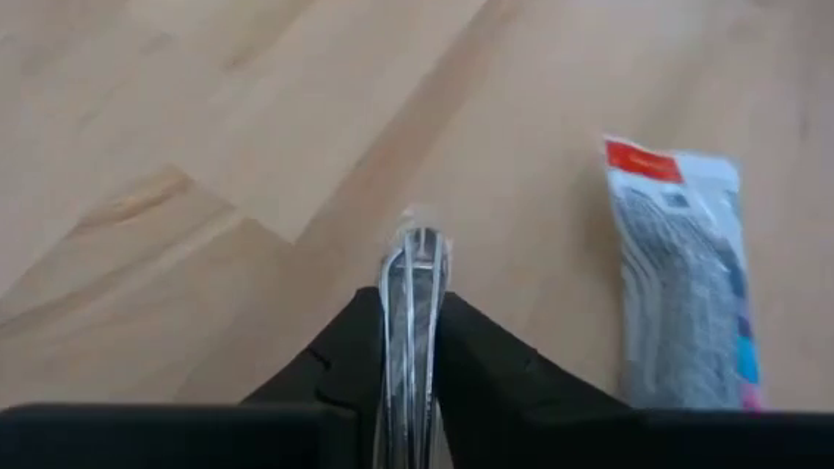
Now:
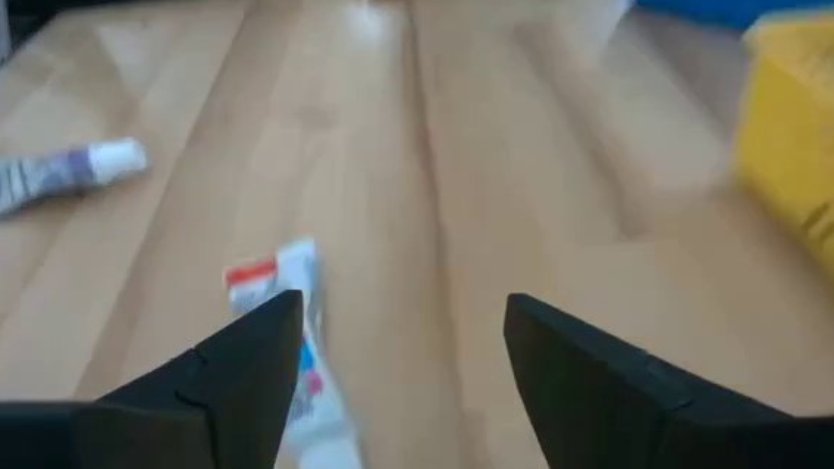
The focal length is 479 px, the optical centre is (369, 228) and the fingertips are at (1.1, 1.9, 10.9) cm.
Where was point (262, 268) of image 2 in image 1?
[659, 168]
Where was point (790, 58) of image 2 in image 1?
out of view
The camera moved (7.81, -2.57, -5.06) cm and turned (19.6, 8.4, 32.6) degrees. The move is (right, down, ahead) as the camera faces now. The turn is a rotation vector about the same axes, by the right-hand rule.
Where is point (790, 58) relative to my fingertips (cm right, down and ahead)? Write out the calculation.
Match in image 1: out of view, so can't triangulate
Estimated depth ≈ 16.4 cm
Right of the camera ≈ 14.6 cm
Down from the camera ≈ -5.9 cm
From the fingertips = (right, down, depth) − fingertips = (14.6, -5.9, 16.4) − (1.1, 1.9, 10.9) = (13.5, -7.8, 5.5) cm
If I closed now, would that point be between the fingertips? no
